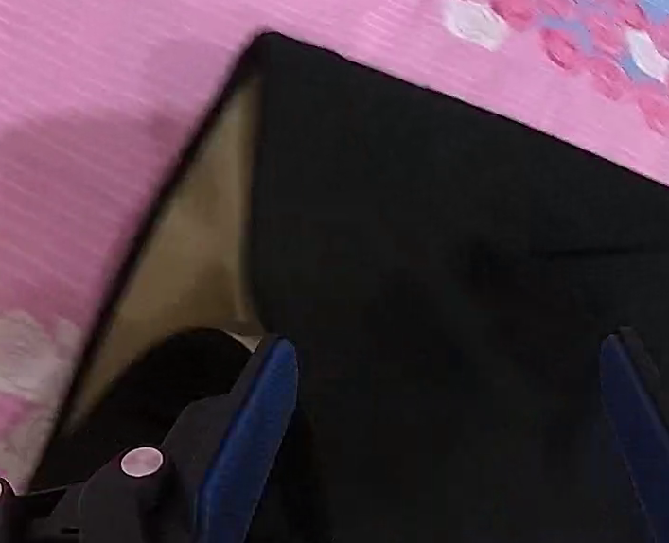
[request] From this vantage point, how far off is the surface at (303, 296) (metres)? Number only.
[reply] 0.196
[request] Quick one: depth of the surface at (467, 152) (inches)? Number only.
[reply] 9.0
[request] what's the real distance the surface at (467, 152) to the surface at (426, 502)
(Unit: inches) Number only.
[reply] 5.4
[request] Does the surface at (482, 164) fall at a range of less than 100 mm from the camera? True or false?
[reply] False
